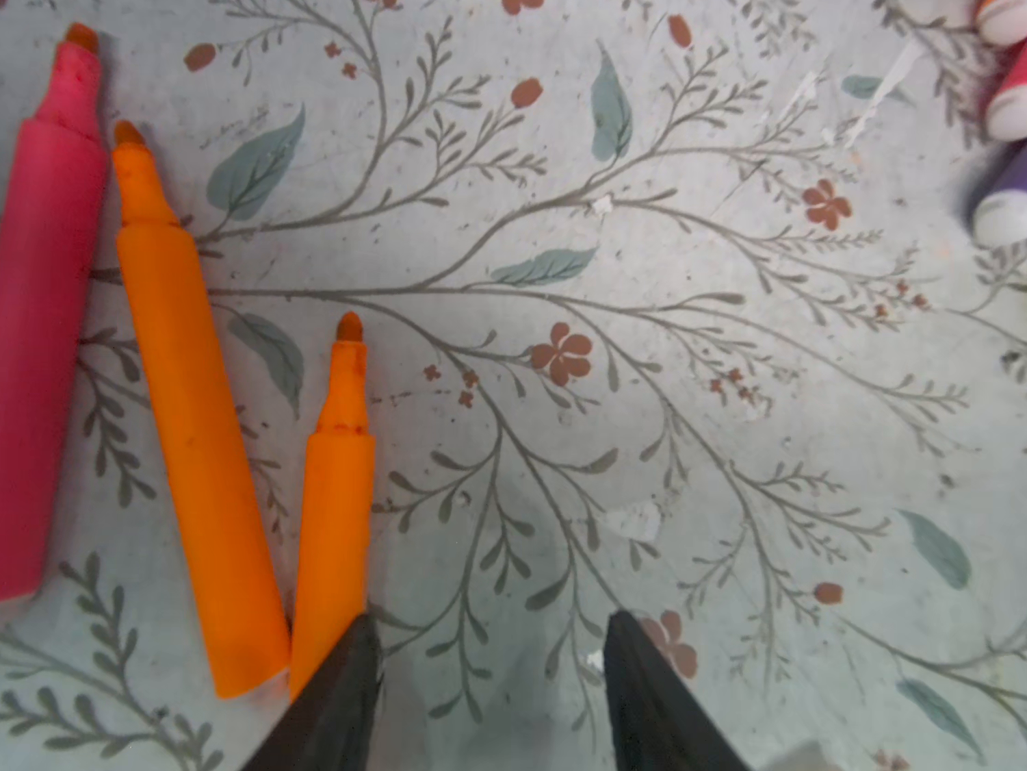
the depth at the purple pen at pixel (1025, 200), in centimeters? That's 12.3 cm.
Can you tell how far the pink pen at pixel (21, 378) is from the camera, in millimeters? The depth is 94 mm.
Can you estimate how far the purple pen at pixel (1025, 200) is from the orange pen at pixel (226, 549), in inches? About 8.4 in.
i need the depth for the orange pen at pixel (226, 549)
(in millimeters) It's 95 mm away.
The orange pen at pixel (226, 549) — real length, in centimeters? About 11.8 cm.
